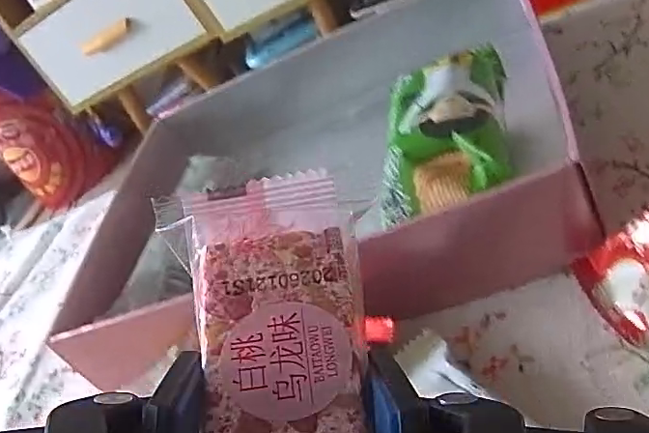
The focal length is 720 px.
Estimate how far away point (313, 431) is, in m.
0.117
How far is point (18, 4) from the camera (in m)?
1.337
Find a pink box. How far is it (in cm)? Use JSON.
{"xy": [314, 108], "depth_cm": 44.9}
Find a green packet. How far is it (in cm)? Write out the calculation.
Position in the image: (448, 148)
Edge pixels: (388, 140), (504, 129)
Size in pixels = sqrt((504 - 388)**2 + (140 - 129)**2) = 117 px
True size ~ 4.8 cm
Depth = focal length * true size / size in pixels = 720 * 4.8 / 117 = 29.5 cm
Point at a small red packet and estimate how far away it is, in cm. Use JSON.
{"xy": [647, 278], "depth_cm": 21.1}
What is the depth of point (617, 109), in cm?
30.0
